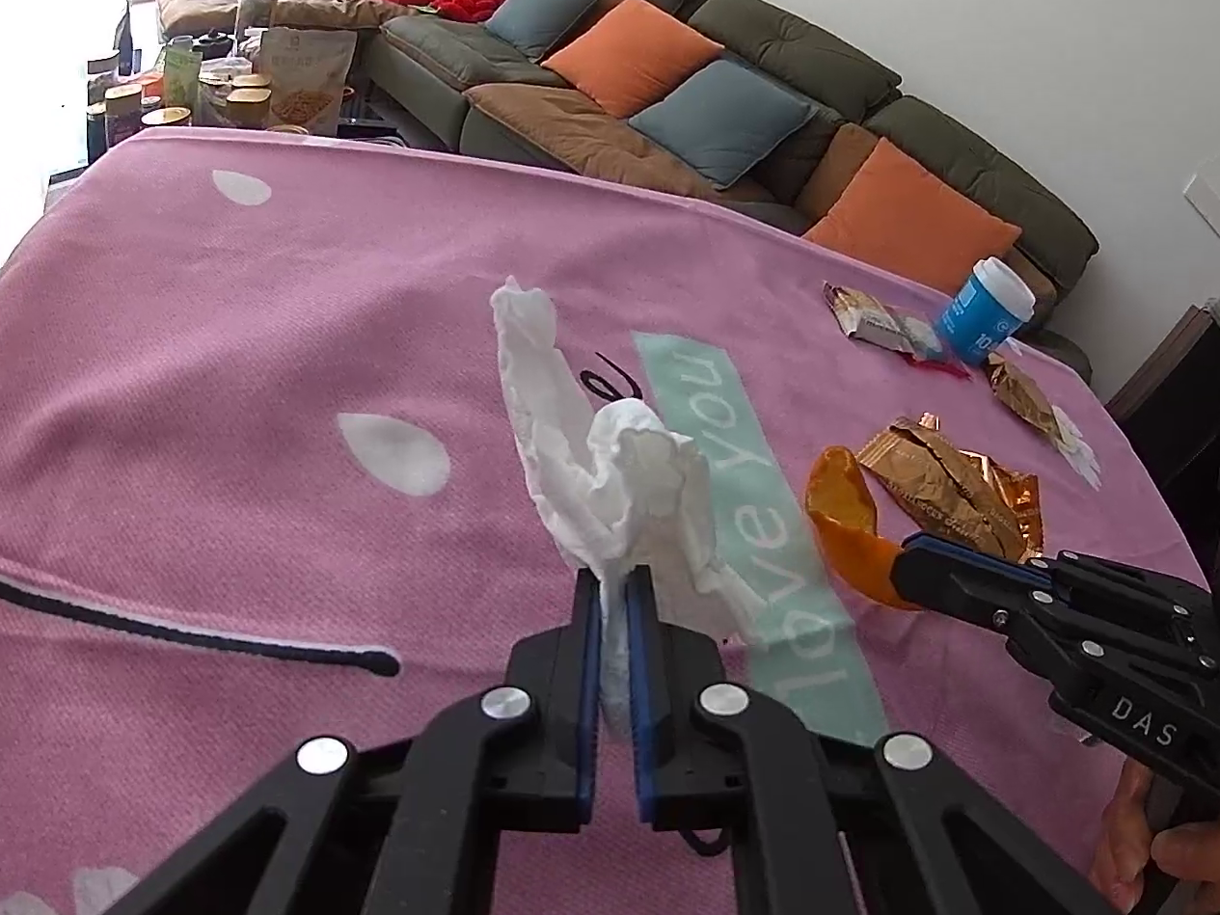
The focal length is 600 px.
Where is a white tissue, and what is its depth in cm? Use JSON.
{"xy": [621, 488], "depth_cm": 12.4}
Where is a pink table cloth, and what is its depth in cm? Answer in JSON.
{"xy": [219, 406], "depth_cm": 12.7}
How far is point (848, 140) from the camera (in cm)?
131.3
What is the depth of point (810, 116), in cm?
131.6
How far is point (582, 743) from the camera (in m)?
0.071
